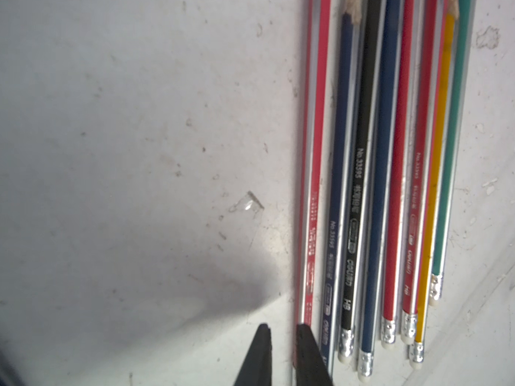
Measured at the fingertips, my distance to the long dark blue pencil near (x=373, y=287) is 5.0 centimeters.
